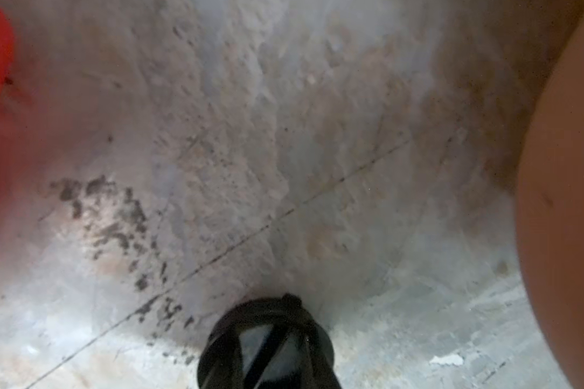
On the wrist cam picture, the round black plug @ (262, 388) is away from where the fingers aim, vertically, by 0.9 centimetres down.
